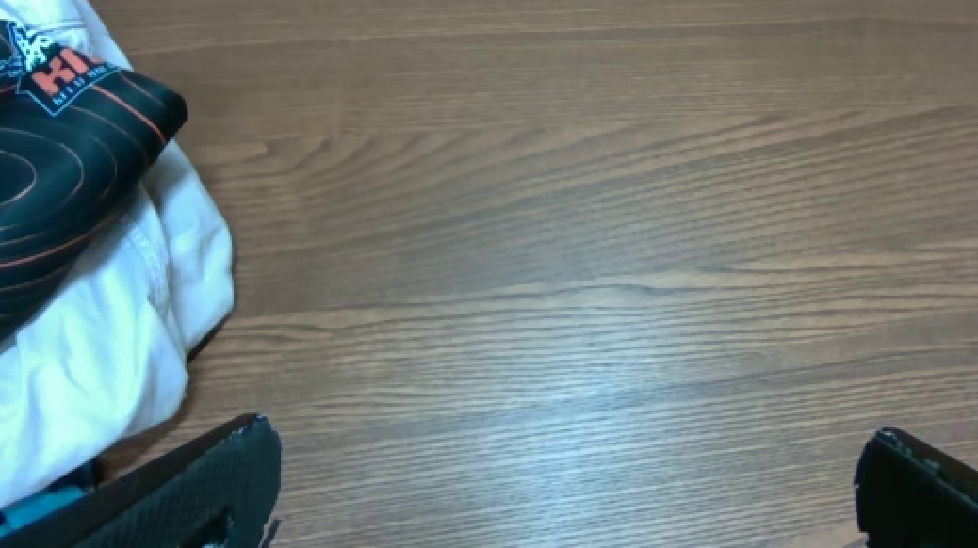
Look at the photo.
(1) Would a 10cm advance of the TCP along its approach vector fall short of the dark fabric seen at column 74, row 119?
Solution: Yes
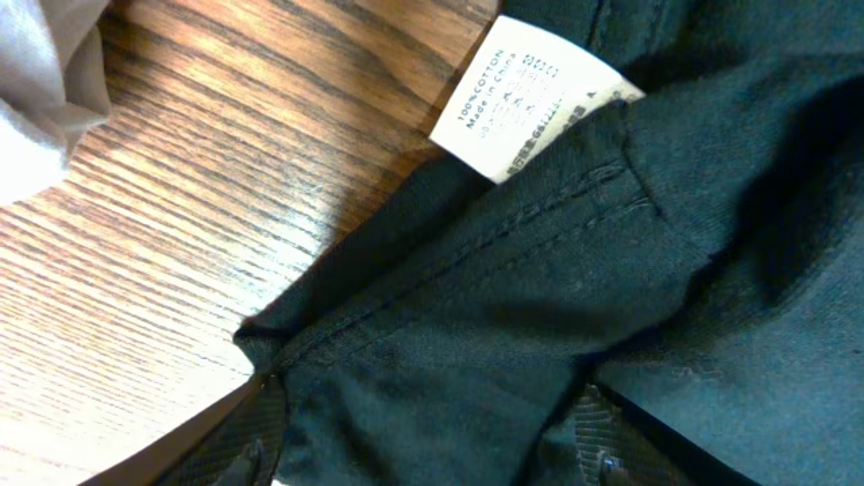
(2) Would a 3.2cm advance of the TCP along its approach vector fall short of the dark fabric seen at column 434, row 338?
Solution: No
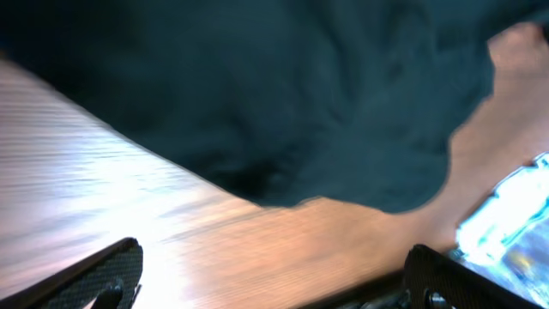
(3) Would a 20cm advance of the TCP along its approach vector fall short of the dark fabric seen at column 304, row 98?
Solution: No
